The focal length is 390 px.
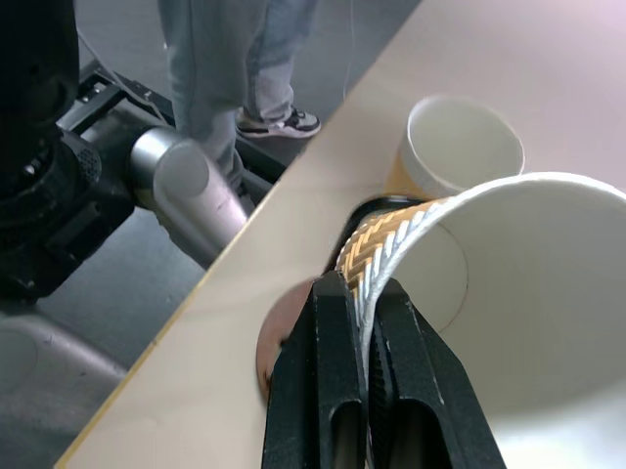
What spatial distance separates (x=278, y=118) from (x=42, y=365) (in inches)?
35.47

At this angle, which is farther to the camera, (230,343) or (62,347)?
(62,347)

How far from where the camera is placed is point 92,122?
1.009 meters

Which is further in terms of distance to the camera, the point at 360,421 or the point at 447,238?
the point at 447,238

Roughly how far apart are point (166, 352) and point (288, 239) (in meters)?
0.108

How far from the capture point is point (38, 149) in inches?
10.97

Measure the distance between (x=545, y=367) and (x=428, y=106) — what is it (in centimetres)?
17.0

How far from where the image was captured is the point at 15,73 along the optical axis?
20.3 cm

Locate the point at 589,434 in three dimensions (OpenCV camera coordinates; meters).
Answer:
(0.077, 0.055, 0.105)

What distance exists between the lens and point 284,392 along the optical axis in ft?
0.205

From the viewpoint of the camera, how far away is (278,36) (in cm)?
80.4

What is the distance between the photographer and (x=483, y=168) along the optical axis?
25.2 centimetres

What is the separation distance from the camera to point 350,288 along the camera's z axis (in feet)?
0.259

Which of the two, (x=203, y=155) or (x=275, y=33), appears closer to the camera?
(x=203, y=155)

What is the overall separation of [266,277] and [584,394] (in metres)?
0.190

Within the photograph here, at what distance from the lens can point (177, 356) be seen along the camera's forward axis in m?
0.233

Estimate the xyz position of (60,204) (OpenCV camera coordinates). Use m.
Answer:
(-0.207, -0.025, 0.321)
